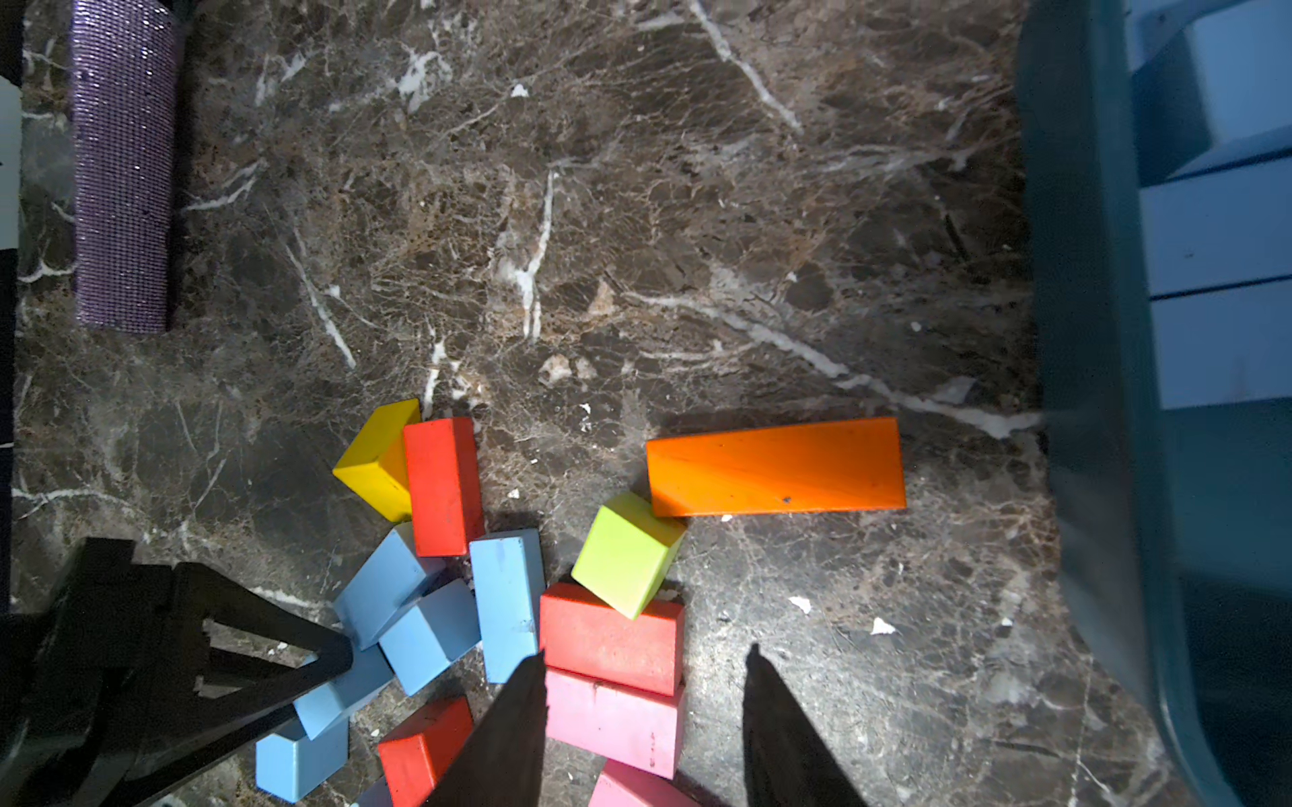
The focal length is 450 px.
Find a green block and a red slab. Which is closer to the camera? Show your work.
Green block: pixel (630, 547), depth ≈ 16.5 cm
Red slab: pixel (437, 444), depth ≈ 21.1 cm
Compare the depths: 16.5 < 21.1
Closer: green block
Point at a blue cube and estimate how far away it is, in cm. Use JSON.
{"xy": [298, 760], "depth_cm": 22.7}
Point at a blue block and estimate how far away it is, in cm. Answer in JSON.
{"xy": [509, 586], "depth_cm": 19.9}
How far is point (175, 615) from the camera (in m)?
0.17
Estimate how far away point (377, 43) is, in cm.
23.6
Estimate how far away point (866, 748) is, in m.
0.17
